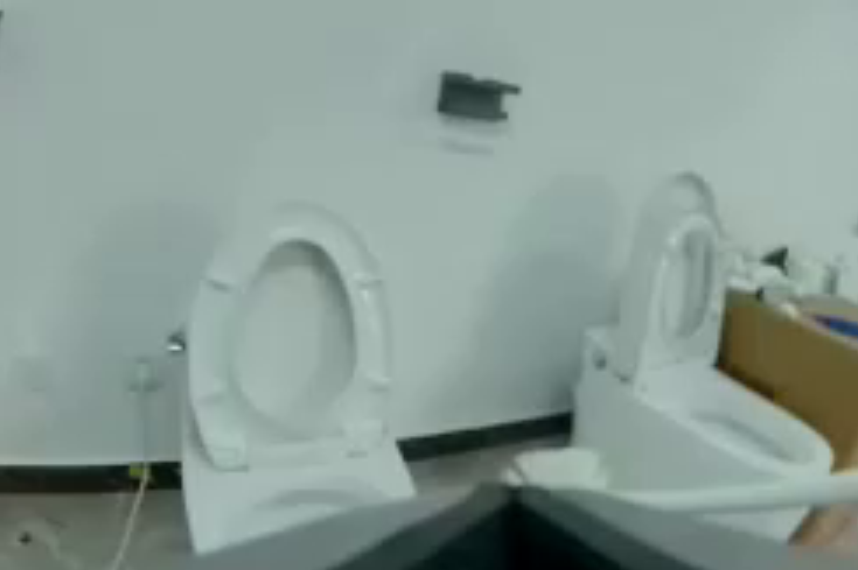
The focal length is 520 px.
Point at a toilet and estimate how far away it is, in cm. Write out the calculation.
Location: (285, 386)
Opposite edges: (184, 390), (388, 359)
Apparent size = √((388 − 184)² + (390 − 359)²) = 206 px
Physical size ≈ 35.3 cm
Depth = focal length × physical size ÷ apparent size = 520 × 35.3 ÷ 206 = 89.1 cm
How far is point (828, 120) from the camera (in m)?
2.14
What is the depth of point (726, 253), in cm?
143.5
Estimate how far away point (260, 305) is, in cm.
87.2
